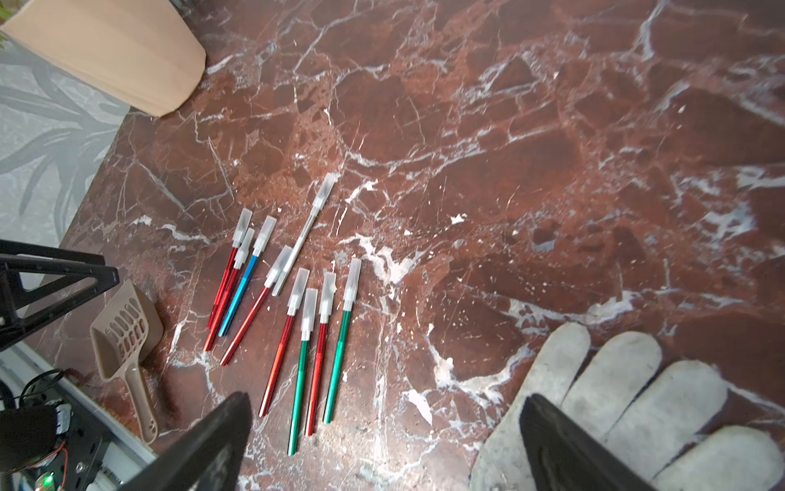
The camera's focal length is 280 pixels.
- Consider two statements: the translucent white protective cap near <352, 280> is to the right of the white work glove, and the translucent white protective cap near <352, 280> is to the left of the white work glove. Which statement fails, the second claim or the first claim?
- The first claim
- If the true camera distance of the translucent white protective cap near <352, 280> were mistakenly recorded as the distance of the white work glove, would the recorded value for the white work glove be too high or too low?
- Too high
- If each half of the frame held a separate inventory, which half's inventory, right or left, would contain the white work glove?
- Right
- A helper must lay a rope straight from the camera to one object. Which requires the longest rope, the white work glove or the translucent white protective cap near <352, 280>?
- The translucent white protective cap
